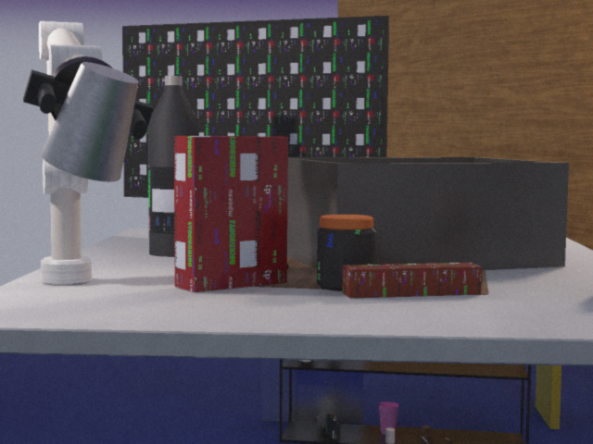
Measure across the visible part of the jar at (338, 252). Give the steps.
Real span ≈ 7.9 cm
Endpoints: (317, 252), (374, 252)
Span in pixels = 374 - 317 = 57 px
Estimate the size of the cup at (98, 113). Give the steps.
Real span ≈ 11.0 cm
Endpoints: (77, 176), (113, 69)
Span in pixels = √((113 - 77)² + (176 - 69)²) = 113 px
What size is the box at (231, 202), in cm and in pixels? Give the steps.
Real span ≈ 20.8 cm
Endpoints: (231, 136), (231, 288)
Span in pixels = 288 - 136 = 152 px
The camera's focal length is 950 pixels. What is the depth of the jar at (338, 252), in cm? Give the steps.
Depth = focal length × real span / span in pixels = 950 × 7.9 / 57 = 131.7 cm
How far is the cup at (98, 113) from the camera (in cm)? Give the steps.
Depth = focal length × real span / span in pixels = 950 × 11.0 / 113 = 92.5 cm
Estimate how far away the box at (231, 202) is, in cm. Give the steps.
Depth = focal length × real span / span in pixels = 950 × 20.8 / 152 = 130.0 cm
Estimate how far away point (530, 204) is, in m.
1.53
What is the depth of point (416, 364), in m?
3.54
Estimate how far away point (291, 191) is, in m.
1.63
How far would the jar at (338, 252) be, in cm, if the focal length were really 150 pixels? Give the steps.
Depth = focal length × real span / span in pixels = 150 × 7.9 / 57 = 20.8 cm
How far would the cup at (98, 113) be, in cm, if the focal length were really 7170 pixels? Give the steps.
Depth = focal length × real span / span in pixels = 7170 × 11.0 / 113 = 698.0 cm
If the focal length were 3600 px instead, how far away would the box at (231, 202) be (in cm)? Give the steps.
Depth = focal length × real span / span in pixels = 3600 × 20.8 / 152 = 492.6 cm
